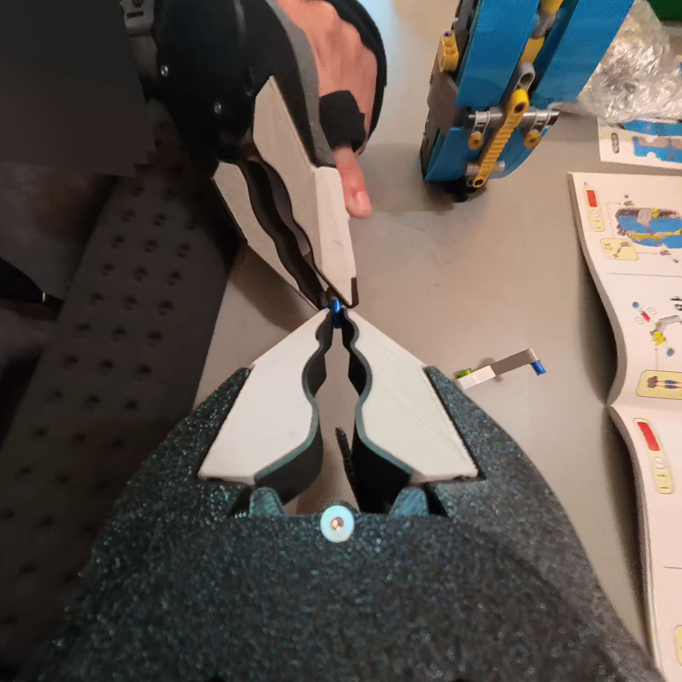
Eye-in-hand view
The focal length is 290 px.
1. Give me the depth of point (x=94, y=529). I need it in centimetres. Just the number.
15.0
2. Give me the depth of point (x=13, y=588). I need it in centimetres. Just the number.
14.4
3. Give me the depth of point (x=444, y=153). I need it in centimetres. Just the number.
18.4
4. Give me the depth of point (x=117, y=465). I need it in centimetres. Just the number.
15.9
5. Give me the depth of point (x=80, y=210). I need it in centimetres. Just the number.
19.9
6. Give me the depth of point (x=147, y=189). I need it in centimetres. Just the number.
20.8
